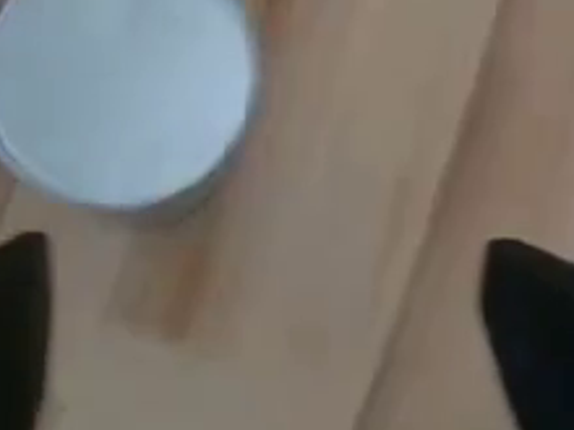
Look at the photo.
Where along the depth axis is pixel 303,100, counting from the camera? 29.3 cm
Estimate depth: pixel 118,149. 19.5 cm
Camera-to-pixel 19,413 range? 9.2 cm
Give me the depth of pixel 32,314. 9.3 cm
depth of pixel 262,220 29.0 cm
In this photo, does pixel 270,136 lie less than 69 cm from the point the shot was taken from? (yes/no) yes
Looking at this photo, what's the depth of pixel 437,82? 29.7 cm
